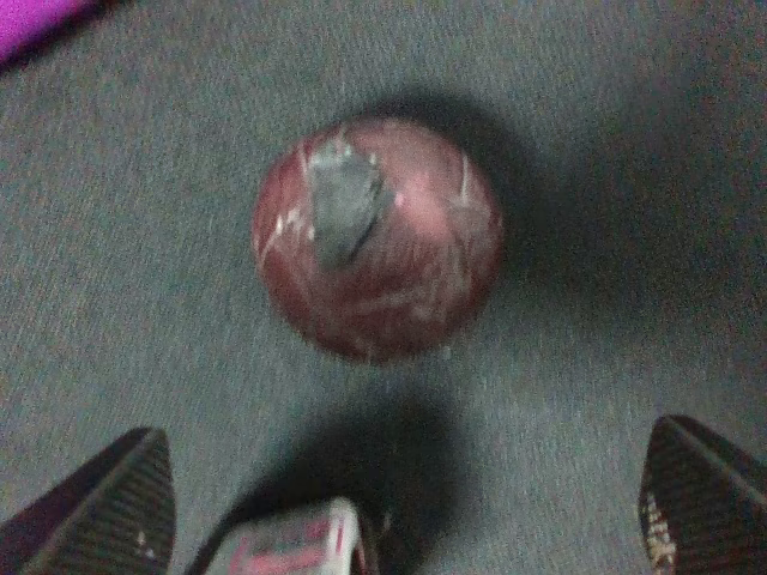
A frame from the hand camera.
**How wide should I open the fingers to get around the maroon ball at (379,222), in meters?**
0.052

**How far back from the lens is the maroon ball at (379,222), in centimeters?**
14.3

